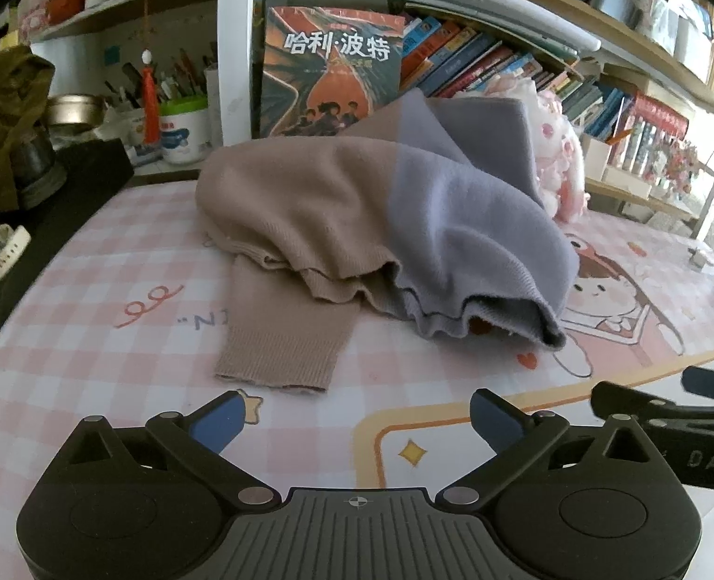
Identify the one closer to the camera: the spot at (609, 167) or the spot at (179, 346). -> The spot at (179, 346)
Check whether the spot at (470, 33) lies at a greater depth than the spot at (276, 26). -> Yes
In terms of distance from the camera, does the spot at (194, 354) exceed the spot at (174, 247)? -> No
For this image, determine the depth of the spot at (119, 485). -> 52 millimeters
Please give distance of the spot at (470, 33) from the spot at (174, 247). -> 484 millimeters
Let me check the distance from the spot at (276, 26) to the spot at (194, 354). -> 367 millimeters
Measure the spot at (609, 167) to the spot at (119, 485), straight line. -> 699 millimeters
